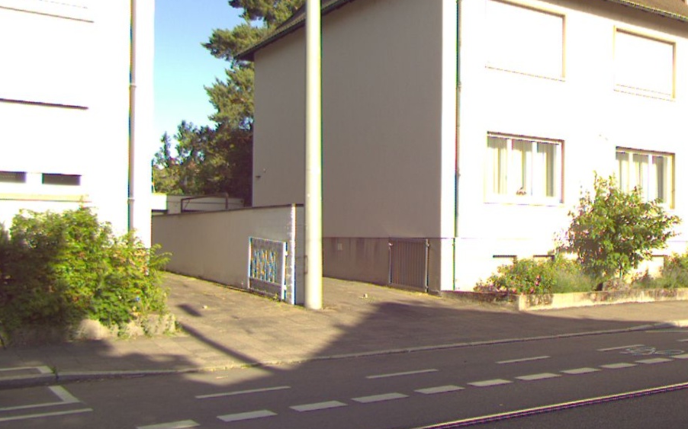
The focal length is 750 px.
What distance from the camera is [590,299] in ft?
54.3

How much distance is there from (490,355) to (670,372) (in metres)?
2.47

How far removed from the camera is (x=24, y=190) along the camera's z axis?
12.7m

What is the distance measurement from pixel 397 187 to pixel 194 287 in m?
5.30

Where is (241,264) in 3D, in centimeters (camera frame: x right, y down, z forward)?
(-227, 108, 1711)

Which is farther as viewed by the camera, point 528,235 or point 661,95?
point 661,95

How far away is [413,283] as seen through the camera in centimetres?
1743

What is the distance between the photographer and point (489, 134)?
18.3m

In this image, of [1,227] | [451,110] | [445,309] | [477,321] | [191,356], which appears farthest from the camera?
[451,110]

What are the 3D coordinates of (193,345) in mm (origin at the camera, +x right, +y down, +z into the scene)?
(-2074, 1751, 10654)

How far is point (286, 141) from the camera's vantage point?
78.3ft

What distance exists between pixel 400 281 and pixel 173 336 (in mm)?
7768

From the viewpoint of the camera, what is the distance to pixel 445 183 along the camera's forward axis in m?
17.0

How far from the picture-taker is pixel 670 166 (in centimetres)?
2103

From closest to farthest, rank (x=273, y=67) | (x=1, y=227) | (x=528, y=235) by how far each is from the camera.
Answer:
(x=1, y=227) < (x=528, y=235) < (x=273, y=67)

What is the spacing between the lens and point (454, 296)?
53.2ft

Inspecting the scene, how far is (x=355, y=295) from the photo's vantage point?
626 inches

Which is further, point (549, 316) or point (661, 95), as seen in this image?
point (661, 95)

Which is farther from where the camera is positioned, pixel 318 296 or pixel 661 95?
pixel 661 95

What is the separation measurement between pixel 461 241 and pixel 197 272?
23.1 feet

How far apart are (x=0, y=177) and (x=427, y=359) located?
766 cm

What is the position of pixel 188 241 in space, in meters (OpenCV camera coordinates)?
(-4.09, 0.71, 20.38)

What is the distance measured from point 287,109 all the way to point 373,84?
5.25 metres
